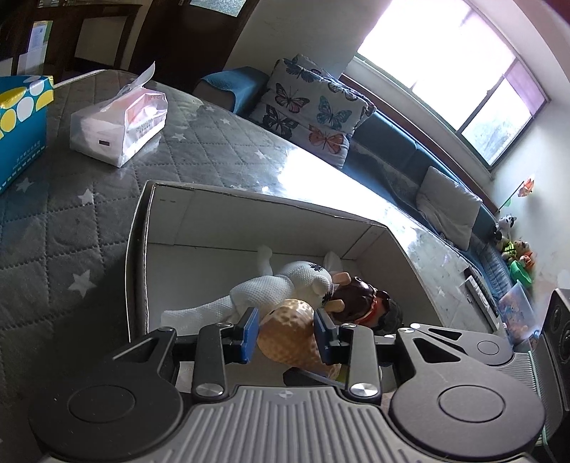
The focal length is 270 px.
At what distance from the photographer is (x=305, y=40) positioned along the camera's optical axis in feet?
4.54

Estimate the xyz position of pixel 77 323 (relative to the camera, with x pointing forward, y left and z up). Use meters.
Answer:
(0.142, 0.153, -0.053)

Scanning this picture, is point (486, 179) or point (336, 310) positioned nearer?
point (336, 310)

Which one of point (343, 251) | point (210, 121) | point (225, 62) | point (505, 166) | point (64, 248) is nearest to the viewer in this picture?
point (64, 248)

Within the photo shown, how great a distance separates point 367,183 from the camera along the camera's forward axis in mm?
1506

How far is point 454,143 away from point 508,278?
4.750 ft

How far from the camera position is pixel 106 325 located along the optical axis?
15.5 centimetres

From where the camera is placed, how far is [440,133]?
6.953 feet

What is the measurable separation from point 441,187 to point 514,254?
96.9 centimetres

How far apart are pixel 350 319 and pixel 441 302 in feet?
0.98

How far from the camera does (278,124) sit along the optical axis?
4.436 feet

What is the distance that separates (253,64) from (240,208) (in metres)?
1.84

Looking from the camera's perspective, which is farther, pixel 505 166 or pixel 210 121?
pixel 505 166

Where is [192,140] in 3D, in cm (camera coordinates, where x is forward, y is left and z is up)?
(35.6, 14.3, 16.6)

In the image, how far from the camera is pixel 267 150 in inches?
17.46

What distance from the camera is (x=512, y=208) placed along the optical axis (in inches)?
73.69

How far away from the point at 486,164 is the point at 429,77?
1.18 m

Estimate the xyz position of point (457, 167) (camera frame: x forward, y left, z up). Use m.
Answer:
(2.039, -1.606, 0.781)

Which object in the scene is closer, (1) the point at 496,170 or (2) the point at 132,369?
(2) the point at 132,369

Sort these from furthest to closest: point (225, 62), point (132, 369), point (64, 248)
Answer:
point (225, 62) → point (64, 248) → point (132, 369)

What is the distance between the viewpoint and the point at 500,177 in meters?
2.16

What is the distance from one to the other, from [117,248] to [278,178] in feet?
0.87

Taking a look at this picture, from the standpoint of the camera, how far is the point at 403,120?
1.89 m
